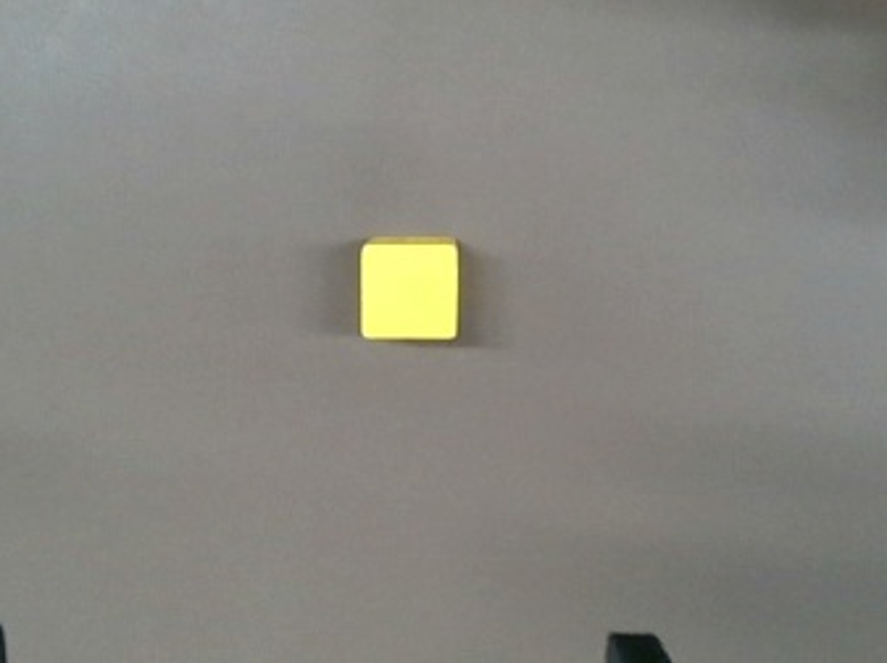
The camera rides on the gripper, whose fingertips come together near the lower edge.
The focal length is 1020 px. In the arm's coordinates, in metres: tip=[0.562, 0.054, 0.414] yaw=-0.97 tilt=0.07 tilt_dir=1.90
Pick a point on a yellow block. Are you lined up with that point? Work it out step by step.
Yellow block: pixel (409, 293)
Spot straight below the gripper: (406, 333)
Offset right in the picture ≈ 0.001 m
Offset up in the picture ≈ 0.021 m
Picture right, in the arm's axes = (cos(yaw), sin(yaw)) = (cos(-0.97), sin(-0.97)) = (0.565, -0.825)
Picture up, in the arm's axes = (-sin(yaw), cos(yaw)) = (0.825, 0.565)
Move = offset right × picture right + offset up × picture up = 0.001 × (0.565, -0.825) + 0.021 × (0.825, 0.565) = (0.018, 0.011) m
New position = tip + move = (0.562, 0.054) + (0.018, 0.011) = (0.580, 0.065) m
Length of the move = √(0.018² + 0.011²) = 0.021 m
Lined up (within 0.02 m)? 0.021 ≥ 0.02, so no
